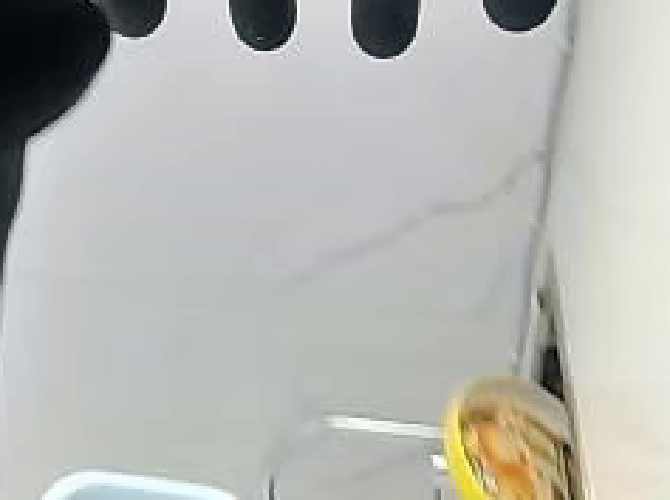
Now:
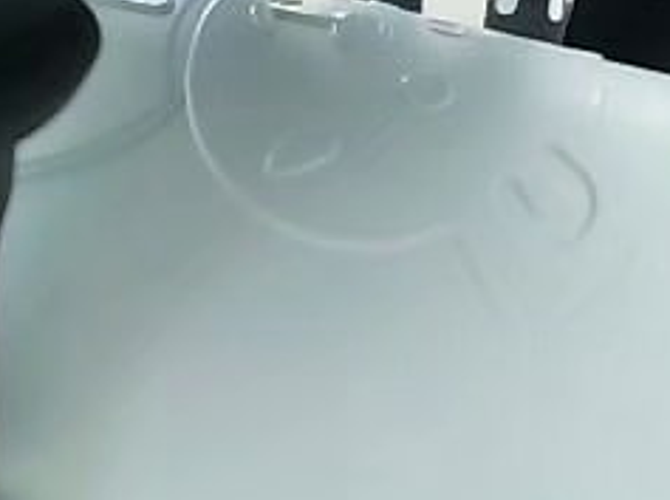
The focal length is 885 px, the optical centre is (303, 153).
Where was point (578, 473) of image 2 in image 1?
out of view
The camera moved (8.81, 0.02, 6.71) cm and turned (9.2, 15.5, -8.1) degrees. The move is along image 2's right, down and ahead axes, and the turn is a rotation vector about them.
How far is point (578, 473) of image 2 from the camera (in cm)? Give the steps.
Same point in image 1: out of view, so can't triangulate
Depth by eye ≈ 9.8 cm
